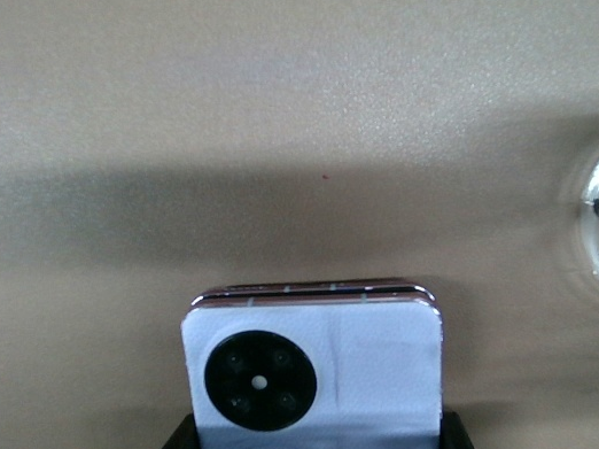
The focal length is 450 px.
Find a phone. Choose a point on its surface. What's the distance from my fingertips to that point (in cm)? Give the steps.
Where the fingertips would meet: pixel (323, 426), depth: about 16.4 cm
Phone: pixel (316, 377), depth: about 12.5 cm
Ahead = object depth - fingertip depth = 12.5 - 16.4 = -3.9 cm
Right of the fingertips: about 0.1 cm
Down from the fingertips: about -2.8 cm
Straight-line distance = sqrt(ahead^2 + right^2 + down^2) = sqrt((-3.9)^2 + 0.1^2 + (-2.8)^2) = 4.8 cm
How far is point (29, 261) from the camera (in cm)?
13.7
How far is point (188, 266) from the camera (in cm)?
13.8
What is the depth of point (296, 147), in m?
0.130
